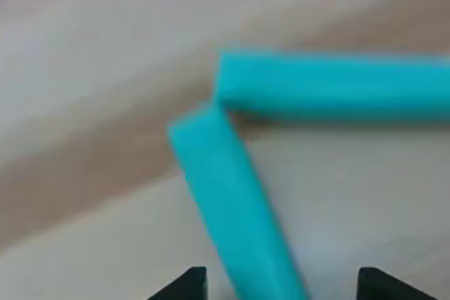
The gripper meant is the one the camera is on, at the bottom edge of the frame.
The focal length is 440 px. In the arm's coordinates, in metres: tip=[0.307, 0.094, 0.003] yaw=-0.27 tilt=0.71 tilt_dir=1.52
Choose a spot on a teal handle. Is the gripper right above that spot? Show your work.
Teal handle: at (210, 152)
Going straight down, the gripper lands at: (286, 291)
Gap right in the picture ≈ -0.021 m
Gap up in the picture ≈ 0.041 m
Picture right, in the arm's axes = (cos(yaw), sin(yaw)) = (cos(-0.27), sin(-0.27)) = (0.964, -0.267)
Picture up, in the arm's axes = (-sin(yaw), cos(yaw)) = (0.267, 0.964)
Move = gap right × picture right + gap up × picture up = -0.021 × (0.964, -0.267) + 0.041 × (0.267, 0.964) = (-0.009, 0.045) m
Goal = tip + move = (0.307, 0.094) + (-0.009, 0.045) = (0.298, 0.139) m
Length of the move = √((-0.009)² + 0.045²) = 0.046 m
Lined up (within 0.02 m)? 0.046 ≥ 0.02, so no
